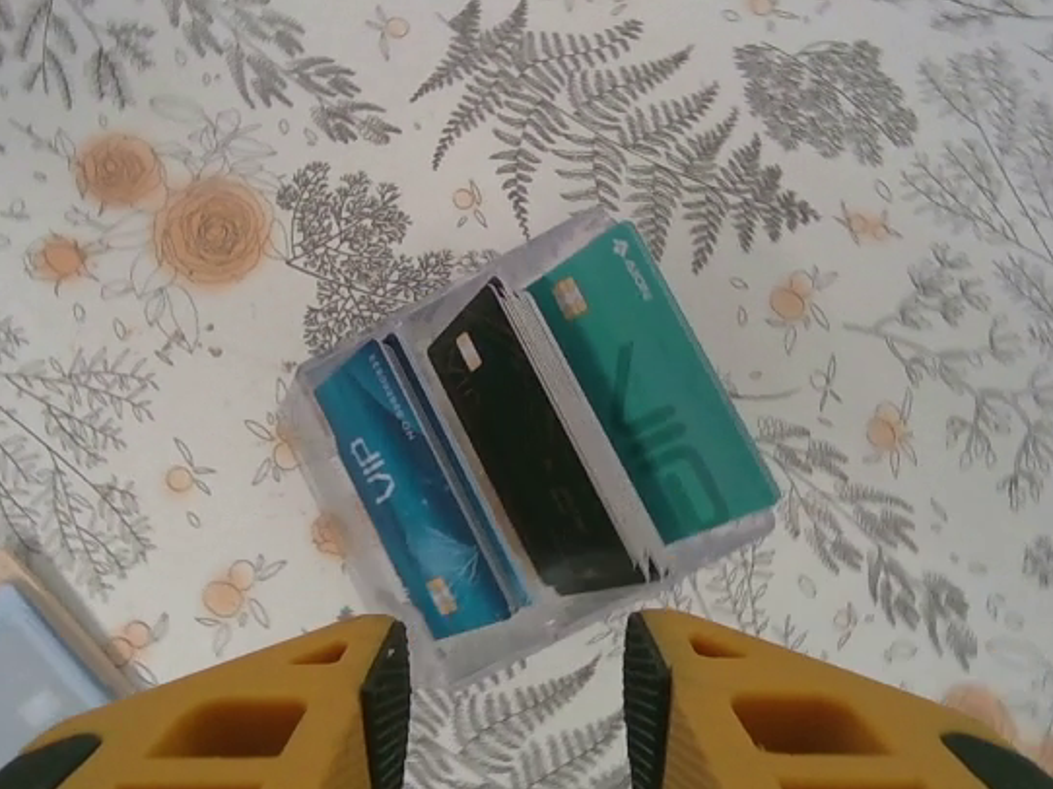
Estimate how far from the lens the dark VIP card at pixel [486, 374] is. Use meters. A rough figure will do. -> Close to 0.22 m.
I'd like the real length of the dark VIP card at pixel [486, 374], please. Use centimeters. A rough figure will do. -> Probably 9 cm.
